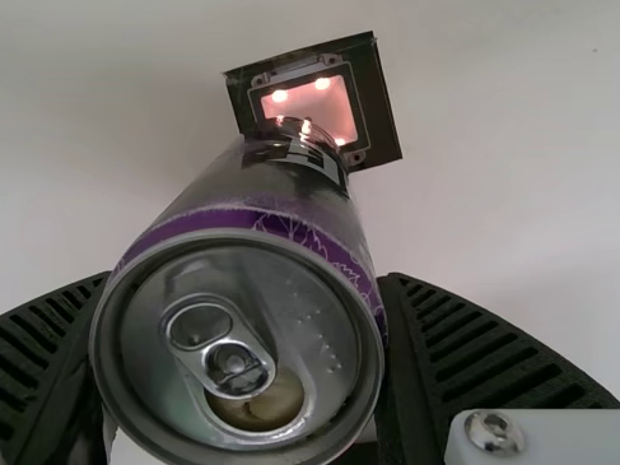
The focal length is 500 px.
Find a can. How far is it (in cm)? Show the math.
Location: (238, 335)
Opposite edges: (90, 349), (372, 272)
Span in pixels = sqrt((372 - 90)^2 + (349 - 272)^2) = 292 px
Physical span: about 5.5 cm
Distance from the camera = focal length * physical span / span in pixels = 500 * 5.5 / 292 = 9.4 cm
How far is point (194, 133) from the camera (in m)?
0.230
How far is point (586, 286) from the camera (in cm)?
24.1
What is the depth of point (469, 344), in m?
0.093
